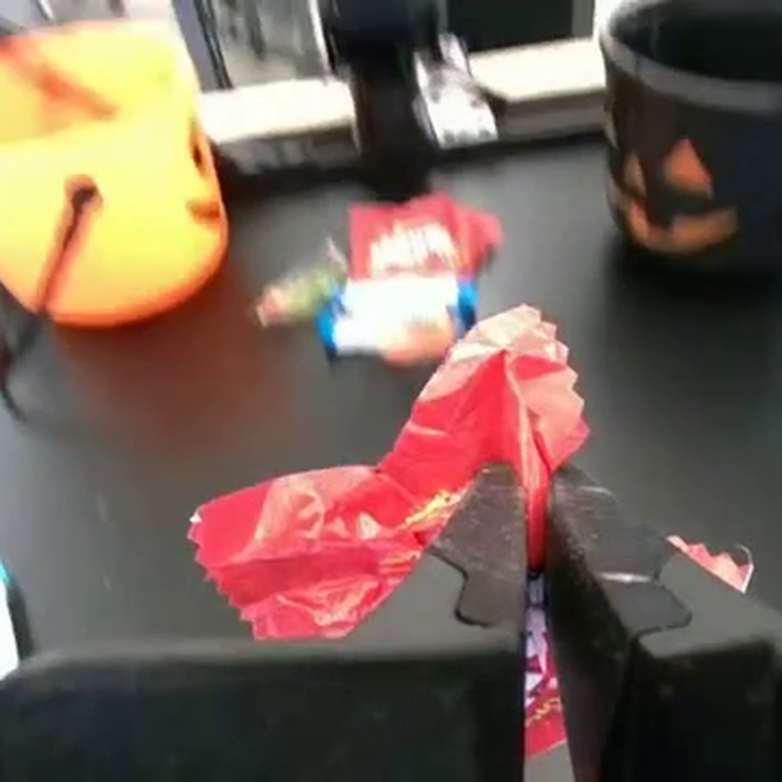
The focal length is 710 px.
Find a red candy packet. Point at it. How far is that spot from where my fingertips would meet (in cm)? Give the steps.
Where the fingertips would meet: pixel (527, 507), depth ≈ 10.9 cm
Red candy packet: pixel (426, 237), depth ≈ 47.7 cm
Forward = object depth - fingertip depth = 47.7 - 10.9 = 36.8 cm
Right of the fingertips ≈ -3.2 cm
Down from the fingertips ≈ -11.9 cm
Straight-line distance = √(forward² + right² + down²) = √(36.8² + (-3.2)² + (-11.9)²) = 38.8 cm
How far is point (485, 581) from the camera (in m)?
0.07
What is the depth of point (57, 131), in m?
0.50
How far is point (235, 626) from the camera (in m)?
0.32
